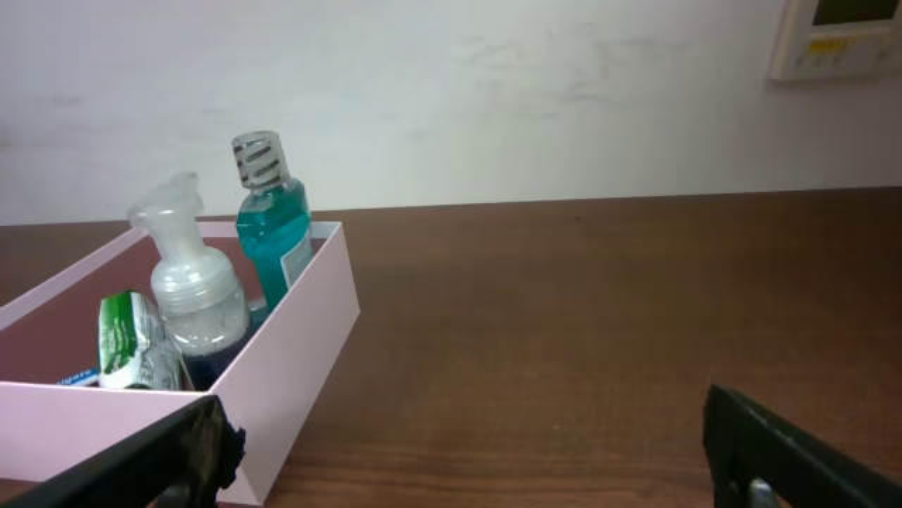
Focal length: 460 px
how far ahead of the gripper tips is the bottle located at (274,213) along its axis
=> 22.2 cm
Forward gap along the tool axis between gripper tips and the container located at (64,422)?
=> 10.7 cm
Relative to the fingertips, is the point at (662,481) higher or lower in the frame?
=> lower
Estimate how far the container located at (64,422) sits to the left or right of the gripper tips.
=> left by 20.3 cm
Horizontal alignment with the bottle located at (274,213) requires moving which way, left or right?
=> left
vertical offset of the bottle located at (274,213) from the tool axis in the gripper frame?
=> down by 3.4 cm
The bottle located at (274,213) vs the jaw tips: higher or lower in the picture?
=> higher
